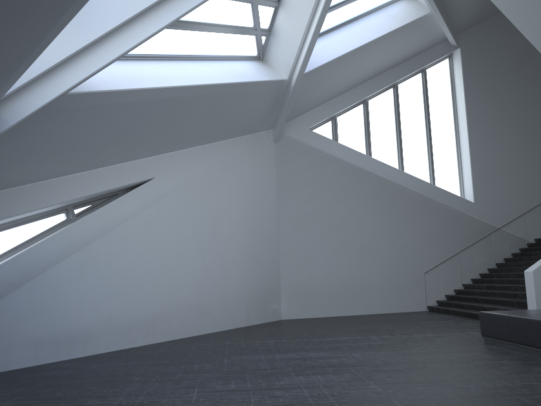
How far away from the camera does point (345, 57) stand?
17737 mm

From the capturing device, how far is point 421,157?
21.0 metres

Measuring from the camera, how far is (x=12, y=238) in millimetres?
10236

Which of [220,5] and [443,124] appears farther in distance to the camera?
[443,124]

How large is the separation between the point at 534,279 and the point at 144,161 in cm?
908

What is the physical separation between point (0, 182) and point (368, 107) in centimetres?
1390

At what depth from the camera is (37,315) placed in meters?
9.66

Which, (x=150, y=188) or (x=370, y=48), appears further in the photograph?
(x=370, y=48)

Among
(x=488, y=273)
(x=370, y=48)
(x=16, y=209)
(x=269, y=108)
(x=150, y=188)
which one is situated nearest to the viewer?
(x=16, y=209)

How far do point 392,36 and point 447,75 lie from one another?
431 cm

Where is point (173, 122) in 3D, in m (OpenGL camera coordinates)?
(-2.19, 1.81, -12.89)

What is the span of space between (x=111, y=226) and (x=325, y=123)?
10239mm

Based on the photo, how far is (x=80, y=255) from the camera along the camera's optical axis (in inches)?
418

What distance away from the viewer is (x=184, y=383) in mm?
7524

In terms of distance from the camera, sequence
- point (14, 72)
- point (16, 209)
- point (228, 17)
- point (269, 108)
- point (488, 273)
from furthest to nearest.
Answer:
point (488, 273) → point (269, 108) → point (228, 17) → point (16, 209) → point (14, 72)

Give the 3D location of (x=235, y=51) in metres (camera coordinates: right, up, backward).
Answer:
(-0.95, 4.08, -15.31)

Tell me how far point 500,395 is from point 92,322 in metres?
7.36

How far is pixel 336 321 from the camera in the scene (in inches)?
642

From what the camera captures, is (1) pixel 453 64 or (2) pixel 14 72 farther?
(1) pixel 453 64

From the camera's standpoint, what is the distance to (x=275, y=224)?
58.7ft

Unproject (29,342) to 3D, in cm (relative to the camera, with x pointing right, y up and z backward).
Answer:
(-399, -231, -946)

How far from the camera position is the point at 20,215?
32.8 ft

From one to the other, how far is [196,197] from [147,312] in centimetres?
327
